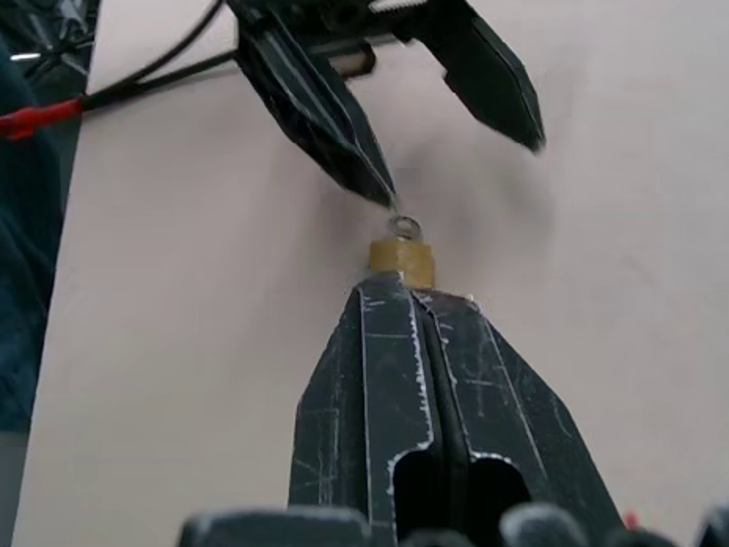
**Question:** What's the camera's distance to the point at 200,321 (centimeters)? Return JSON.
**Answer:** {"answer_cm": 21.7}

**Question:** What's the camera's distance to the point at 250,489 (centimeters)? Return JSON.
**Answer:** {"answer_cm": 17.6}

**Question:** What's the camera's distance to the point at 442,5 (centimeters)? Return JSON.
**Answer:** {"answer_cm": 22.9}

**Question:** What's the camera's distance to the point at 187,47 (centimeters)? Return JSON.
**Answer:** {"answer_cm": 33.5}

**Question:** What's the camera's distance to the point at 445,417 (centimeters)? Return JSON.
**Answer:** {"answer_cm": 6.6}

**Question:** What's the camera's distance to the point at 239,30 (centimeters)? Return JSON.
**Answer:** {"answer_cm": 19.7}

